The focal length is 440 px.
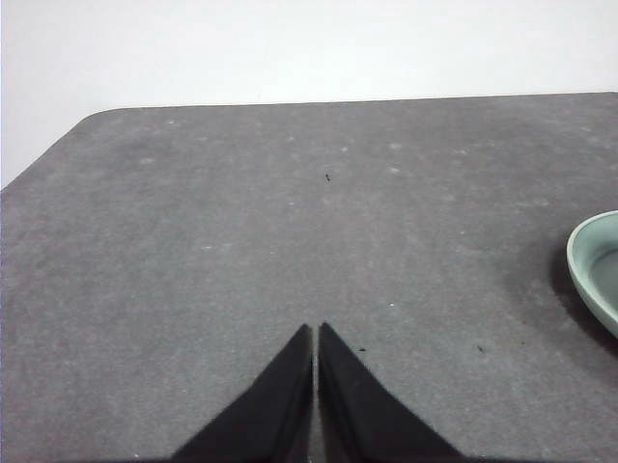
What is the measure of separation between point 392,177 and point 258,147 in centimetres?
17.8

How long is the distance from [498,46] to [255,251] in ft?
1.805

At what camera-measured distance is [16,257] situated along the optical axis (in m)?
0.355

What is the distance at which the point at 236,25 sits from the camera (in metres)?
0.633

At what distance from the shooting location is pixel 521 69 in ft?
2.304

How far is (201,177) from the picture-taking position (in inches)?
18.87

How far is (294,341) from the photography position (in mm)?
108

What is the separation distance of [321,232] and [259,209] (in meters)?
0.071

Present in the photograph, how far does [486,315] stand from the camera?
29.5cm

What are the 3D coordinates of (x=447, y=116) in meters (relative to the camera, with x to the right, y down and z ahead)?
(0.190, -0.168, 0.638)

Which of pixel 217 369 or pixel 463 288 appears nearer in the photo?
pixel 217 369

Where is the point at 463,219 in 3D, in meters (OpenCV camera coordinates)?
(0.134, -0.011, 0.400)

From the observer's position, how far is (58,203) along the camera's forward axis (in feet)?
1.413

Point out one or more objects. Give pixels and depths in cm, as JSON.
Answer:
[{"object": "green plate", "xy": [590, 265], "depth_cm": 32.6}]

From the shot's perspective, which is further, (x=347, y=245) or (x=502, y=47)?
(x=502, y=47)

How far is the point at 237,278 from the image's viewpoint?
0.331 metres

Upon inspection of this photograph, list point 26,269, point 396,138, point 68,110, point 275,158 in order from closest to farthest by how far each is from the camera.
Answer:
1. point 26,269
2. point 275,158
3. point 396,138
4. point 68,110
